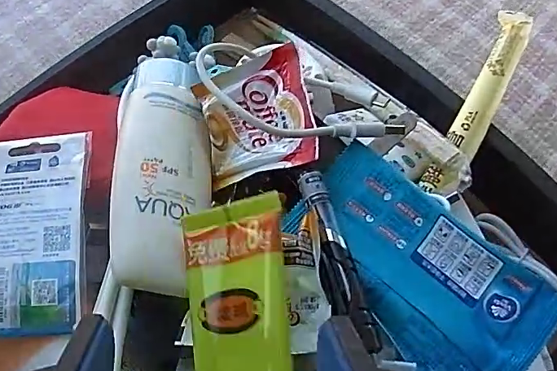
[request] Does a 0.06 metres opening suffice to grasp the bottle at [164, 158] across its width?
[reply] yep
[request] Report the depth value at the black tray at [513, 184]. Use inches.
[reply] 9.4 inches
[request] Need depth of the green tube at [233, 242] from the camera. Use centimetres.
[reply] 17.9 centimetres
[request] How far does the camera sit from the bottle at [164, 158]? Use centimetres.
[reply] 21.6 centimetres
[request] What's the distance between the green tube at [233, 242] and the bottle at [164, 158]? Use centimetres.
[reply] 5.7 centimetres
